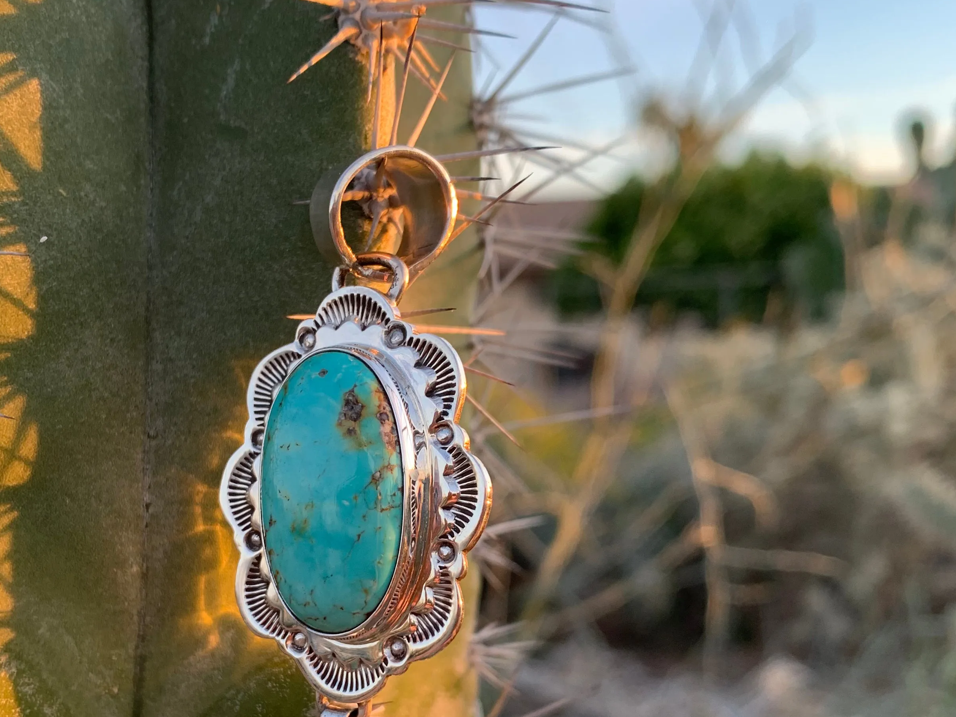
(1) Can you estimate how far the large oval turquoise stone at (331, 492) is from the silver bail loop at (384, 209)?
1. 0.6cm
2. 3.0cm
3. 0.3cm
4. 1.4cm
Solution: 2.
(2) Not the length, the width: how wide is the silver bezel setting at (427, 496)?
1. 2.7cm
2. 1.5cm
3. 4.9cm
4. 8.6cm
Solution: 1.
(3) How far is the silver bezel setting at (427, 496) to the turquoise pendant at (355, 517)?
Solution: 0.8cm.
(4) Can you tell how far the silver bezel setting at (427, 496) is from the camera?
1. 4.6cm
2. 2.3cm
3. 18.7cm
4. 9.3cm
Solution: 3.
